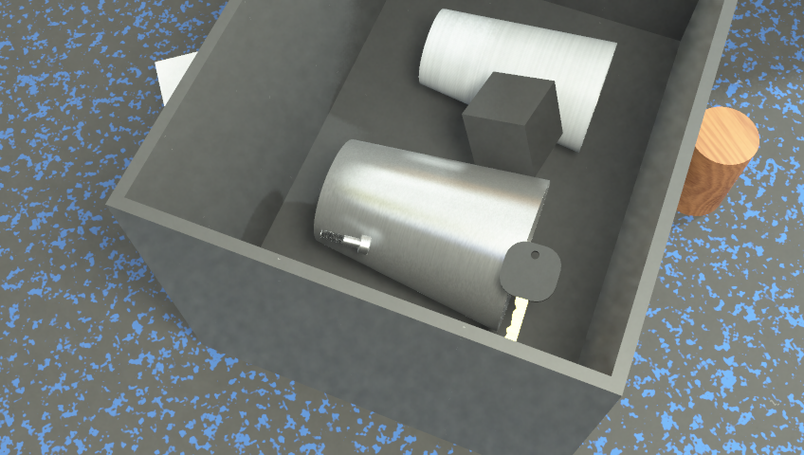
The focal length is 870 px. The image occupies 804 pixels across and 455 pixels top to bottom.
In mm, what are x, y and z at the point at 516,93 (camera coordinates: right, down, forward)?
(59, -69, 450)

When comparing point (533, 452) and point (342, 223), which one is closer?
point (533, 452)

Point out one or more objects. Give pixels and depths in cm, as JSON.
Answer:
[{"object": "cup", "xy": [517, 51], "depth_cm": 48.8}, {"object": "cylinder", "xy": [718, 159], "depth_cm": 46.0}]

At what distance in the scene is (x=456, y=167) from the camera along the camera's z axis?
1.458 feet

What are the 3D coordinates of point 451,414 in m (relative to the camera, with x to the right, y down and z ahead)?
(0.023, 0.087, 0.406)

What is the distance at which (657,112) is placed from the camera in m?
0.541

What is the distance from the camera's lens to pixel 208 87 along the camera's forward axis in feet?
1.205

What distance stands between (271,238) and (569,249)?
172 mm

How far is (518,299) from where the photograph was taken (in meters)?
0.407

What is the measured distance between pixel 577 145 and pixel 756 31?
0.171 meters

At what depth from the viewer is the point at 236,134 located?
0.414 meters

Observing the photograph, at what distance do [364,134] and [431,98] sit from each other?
0.161 feet

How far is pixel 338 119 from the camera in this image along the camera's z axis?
54.1cm

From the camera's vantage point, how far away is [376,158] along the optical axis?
0.447m

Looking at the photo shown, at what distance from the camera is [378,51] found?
22.17 inches

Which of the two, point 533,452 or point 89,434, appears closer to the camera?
point 533,452

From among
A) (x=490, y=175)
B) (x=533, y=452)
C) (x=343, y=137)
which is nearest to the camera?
(x=533, y=452)

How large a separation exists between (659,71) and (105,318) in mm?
367
